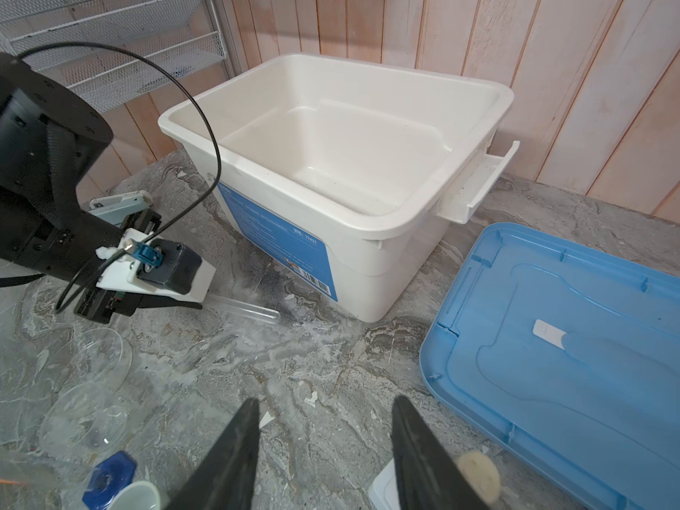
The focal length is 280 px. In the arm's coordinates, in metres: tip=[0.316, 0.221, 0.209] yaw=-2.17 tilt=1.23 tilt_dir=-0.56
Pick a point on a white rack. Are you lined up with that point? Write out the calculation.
White rack: pixel (379, 492)
Going straight down, the gripper lands at: (350, 487)
Offset right in the image ≈ 0.023 m
Offset up in the image ≈ -0.005 m
Image right, in the arm's axes = (cos(yaw), sin(yaw)) = (cos(-2.17), sin(-2.17)) = (-0.564, -0.826)
Image up, in the arm's axes = (-sin(yaw), cos(yaw)) = (0.826, -0.564)
Move = offset right · image right + offset up · image up = 0.023 · (-0.564, -0.826) + (-0.005) · (0.826, -0.564) = (-0.017, -0.016) m
Target = tip + move = (0.316, 0.221) + (-0.017, -0.016) = (0.299, 0.205) m
Length of the move = √((-0.017)² + (-0.016)²) = 0.023 m
Lined up (within 0.02 m)? 0.023 ≥ 0.02, so no
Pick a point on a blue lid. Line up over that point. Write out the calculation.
Blue lid: pixel (599, 353)
Going straight down, the gripper lands at: (350, 487)
Offset right in the image ≈ 0.245 m
Offset up in the image ≈ 0.088 m
Image right, in the arm's axes = (cos(yaw), sin(yaw)) = (cos(-2.17), sin(-2.17)) = (-0.564, -0.826)
Image up, in the arm's axes = (-sin(yaw), cos(yaw)) = (0.826, -0.564)
Move = offset right · image right + offset up · image up = 0.245 · (-0.564, -0.826) + 0.088 · (0.826, -0.564) = (-0.065, -0.252) m
Target = tip + move = (0.316, 0.221) + (-0.065, -0.252) = (0.251, -0.031) m
Length of the move = √((-0.065)² + (-0.252)²) = 0.260 m
Already lined up (within 0.02 m)? 0.260 ≥ 0.02, so no
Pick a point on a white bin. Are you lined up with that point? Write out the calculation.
White bin: pixel (271, 181)
Going straight down, the gripper lands at: (350, 487)
Offset right in the image ≈ -0.041 m
Offset up in the image ≈ 0.162 m
Image right, in the arm's axes = (cos(yaw), sin(yaw)) = (cos(-2.17), sin(-2.17)) = (-0.564, -0.826)
Image up, in the arm's axes = (-sin(yaw), cos(yaw)) = (0.826, -0.564)
Move = offset right · image right + offset up · image up = -0.041 · (-0.564, -0.826) + 0.162 · (0.826, -0.564) = (0.157, -0.058) m
Target = tip + move = (0.316, 0.221) + (0.157, -0.058) = (0.473, 0.163) m
Length of the move = √(0.157² + (-0.058)²) = 0.167 m
Lined up (within 0.02 m)? 0.167 ≥ 0.02, so no
